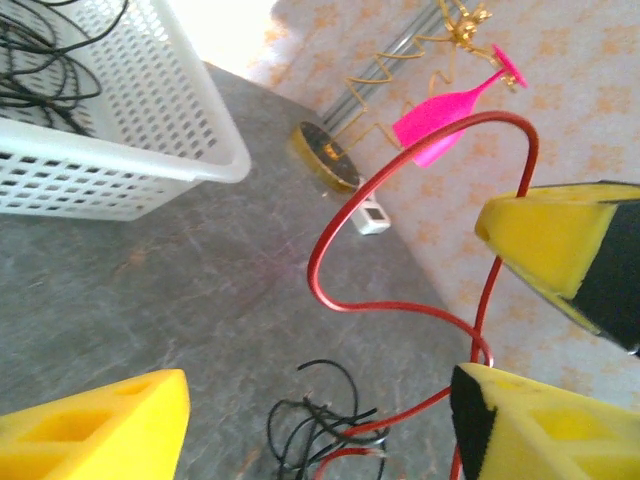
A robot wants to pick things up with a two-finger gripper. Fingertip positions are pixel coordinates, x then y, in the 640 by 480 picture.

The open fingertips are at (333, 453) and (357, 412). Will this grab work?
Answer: No

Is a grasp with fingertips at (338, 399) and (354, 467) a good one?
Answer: Yes

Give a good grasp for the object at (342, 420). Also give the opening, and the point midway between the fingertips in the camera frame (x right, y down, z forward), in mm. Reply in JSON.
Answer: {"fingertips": [[359, 405], [381, 462]], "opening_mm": 50, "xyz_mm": [50, 174, 355]}

